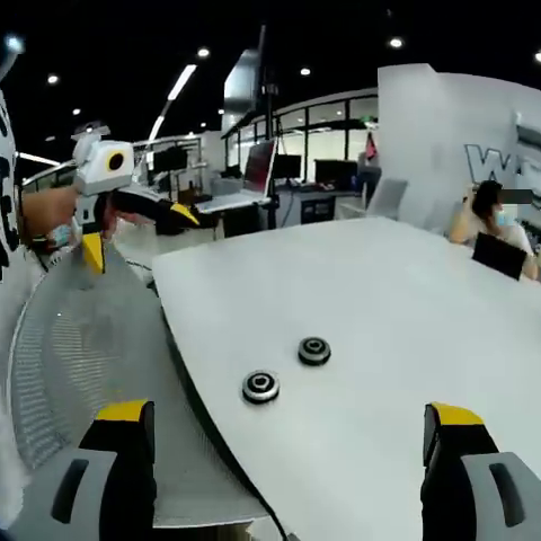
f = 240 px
Check whether the width of the small round metal wheel at (x=313, y=352) is under 30 mm. Write 1 for yes and 0 for no.
0
